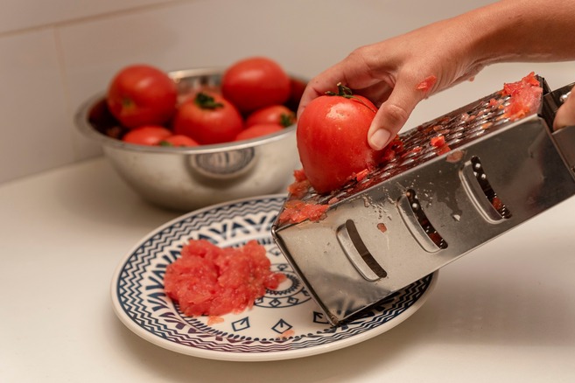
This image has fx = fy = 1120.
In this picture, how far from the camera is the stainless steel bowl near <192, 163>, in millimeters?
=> ~895 millimeters
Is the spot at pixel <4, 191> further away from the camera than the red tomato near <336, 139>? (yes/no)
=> yes
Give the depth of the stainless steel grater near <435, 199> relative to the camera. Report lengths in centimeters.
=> ~69.5 centimeters
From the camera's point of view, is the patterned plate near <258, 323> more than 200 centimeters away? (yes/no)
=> no
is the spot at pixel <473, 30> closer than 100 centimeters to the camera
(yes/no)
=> yes
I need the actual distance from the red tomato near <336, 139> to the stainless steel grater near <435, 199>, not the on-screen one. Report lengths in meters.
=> ~0.084 meters
